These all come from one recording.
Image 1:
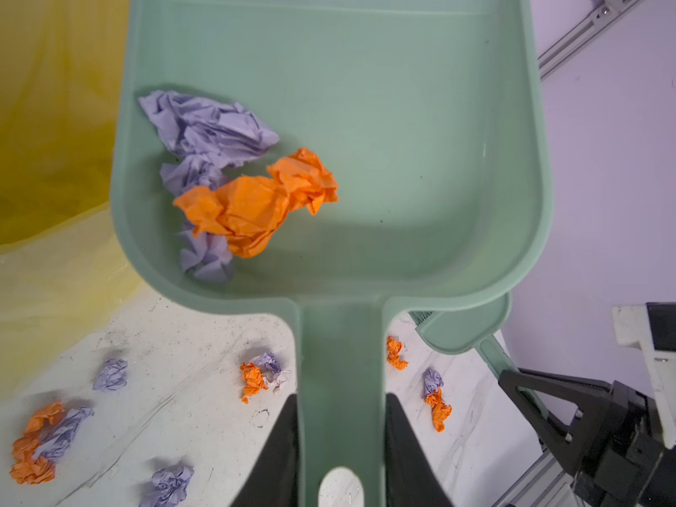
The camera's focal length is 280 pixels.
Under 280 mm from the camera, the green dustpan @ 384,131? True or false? True
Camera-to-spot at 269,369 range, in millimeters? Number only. 389
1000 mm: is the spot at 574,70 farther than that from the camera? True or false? False
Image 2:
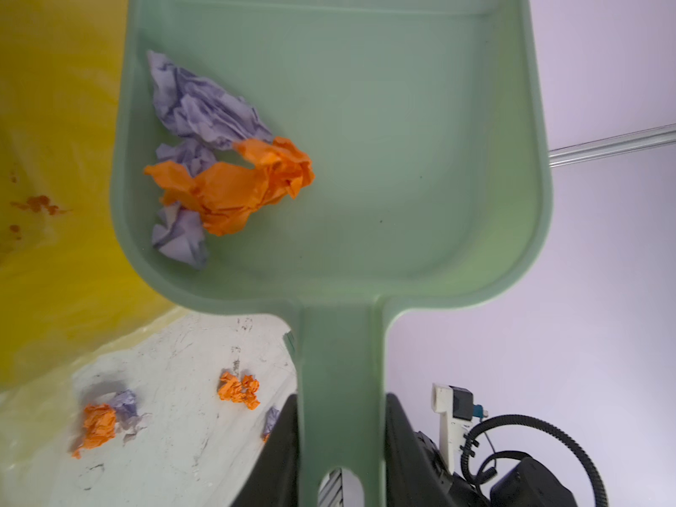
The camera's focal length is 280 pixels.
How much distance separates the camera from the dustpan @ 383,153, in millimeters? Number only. 124
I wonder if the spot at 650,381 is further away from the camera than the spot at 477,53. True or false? True
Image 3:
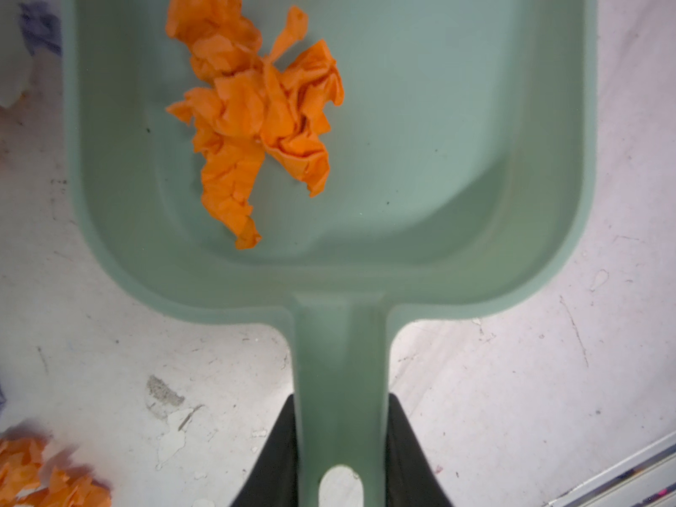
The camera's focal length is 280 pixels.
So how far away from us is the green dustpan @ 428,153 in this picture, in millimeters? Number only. 100
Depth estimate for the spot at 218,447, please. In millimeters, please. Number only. 144
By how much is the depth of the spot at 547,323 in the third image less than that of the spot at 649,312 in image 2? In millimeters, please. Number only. 468
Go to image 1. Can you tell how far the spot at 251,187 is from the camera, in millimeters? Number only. 103
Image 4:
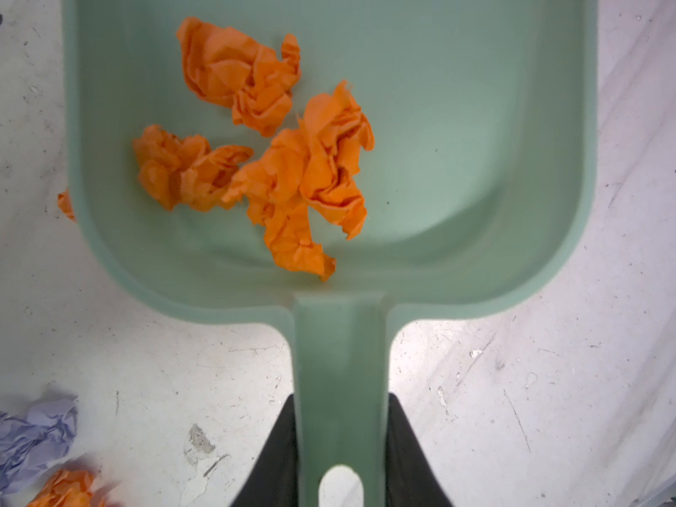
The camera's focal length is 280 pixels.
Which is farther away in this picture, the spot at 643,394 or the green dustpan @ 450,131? spot at 643,394
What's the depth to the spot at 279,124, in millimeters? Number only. 88
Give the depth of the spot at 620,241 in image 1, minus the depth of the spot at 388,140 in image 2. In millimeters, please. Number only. 396
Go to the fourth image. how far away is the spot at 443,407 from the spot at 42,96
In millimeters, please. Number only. 282
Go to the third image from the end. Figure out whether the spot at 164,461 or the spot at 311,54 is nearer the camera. spot at 311,54
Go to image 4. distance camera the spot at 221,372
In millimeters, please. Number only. 169
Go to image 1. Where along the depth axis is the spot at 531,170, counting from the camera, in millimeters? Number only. 97
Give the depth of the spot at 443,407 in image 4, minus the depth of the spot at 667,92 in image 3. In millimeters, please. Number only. 70
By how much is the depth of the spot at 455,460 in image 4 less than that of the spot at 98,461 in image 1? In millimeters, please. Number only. 115
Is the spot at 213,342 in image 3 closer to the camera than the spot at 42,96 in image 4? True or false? True
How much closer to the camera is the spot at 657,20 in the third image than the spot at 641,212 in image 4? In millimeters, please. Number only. 78
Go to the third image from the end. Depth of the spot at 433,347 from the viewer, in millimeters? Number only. 768
